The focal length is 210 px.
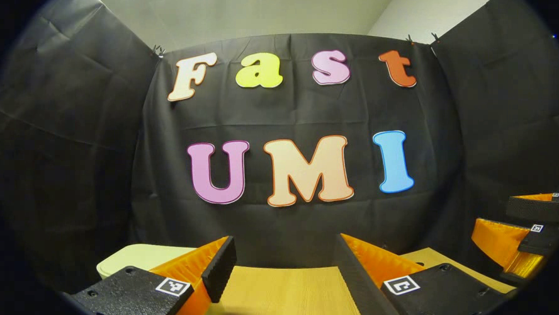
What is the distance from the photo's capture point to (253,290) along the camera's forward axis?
51.6cm

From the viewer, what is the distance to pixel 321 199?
73.7cm

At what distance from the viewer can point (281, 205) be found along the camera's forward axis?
750mm

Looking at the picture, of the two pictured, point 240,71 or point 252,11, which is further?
point 252,11

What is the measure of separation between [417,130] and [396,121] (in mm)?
106

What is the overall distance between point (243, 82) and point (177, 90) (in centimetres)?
36.3

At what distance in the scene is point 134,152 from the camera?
0.82 metres

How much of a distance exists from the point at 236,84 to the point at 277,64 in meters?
0.22

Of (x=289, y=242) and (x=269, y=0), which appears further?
(x=269, y=0)

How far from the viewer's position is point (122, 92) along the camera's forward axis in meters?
0.68

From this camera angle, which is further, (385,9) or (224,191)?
(385,9)

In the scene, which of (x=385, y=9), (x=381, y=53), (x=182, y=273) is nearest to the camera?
(x=182, y=273)

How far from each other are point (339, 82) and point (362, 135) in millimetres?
290

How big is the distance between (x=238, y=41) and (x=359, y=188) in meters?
1.03

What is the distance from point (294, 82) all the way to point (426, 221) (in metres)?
0.89

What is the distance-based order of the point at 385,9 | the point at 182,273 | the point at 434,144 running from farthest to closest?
1. the point at 385,9
2. the point at 434,144
3. the point at 182,273

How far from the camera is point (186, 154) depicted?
2.724ft

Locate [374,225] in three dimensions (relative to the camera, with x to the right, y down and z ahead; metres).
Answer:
(0.373, 0.312, 0.689)

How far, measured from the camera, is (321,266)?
705mm

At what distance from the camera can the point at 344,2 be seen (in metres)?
1.19

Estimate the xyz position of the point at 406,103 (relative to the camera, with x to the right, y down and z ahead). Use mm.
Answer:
(564, -268, 725)

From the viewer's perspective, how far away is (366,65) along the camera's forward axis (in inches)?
31.34

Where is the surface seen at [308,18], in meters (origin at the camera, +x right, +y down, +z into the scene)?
(0.264, -1.505, 1.456)
